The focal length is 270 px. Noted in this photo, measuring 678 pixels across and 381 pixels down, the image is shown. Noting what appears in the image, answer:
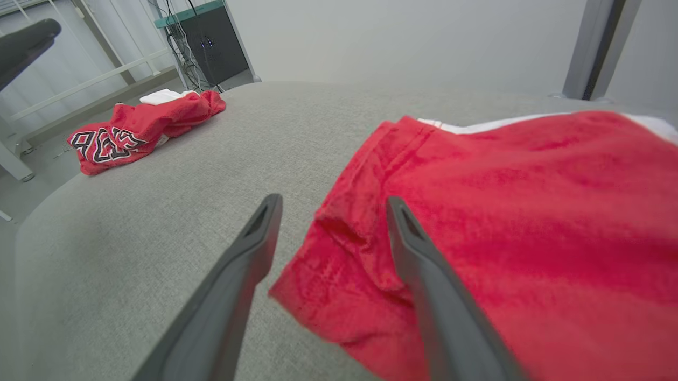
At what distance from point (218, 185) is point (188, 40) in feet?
6.656

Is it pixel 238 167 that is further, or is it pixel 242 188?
pixel 238 167

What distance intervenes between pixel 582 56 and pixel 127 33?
330.0cm

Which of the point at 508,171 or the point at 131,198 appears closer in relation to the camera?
the point at 508,171

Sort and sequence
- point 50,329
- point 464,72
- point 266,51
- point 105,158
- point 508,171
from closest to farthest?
point 508,171
point 50,329
point 105,158
point 464,72
point 266,51

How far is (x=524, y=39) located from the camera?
45.3cm

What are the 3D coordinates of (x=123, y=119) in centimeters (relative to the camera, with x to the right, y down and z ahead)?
(-32.0, -10.6, 37.8)

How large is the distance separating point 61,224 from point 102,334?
20.5 cm

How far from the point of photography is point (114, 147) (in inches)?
13.60

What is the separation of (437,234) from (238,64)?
2336mm

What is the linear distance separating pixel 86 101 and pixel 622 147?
3362 mm

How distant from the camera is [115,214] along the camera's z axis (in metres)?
0.263

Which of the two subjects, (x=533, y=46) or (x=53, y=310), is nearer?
(x=53, y=310)

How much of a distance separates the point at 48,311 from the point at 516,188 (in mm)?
329

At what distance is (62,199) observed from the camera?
0.323 metres

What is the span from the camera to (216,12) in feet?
5.951

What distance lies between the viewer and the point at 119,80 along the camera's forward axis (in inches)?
96.15

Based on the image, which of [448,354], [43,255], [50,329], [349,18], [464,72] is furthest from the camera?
[349,18]

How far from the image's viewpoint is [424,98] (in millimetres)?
315

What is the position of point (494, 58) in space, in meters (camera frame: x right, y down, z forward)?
(0.301, -0.256, 0.500)

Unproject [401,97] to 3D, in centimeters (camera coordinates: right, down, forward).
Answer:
(7.8, -11.7, 33.0)

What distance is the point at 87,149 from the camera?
1.118 ft

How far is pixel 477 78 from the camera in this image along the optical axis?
542 mm
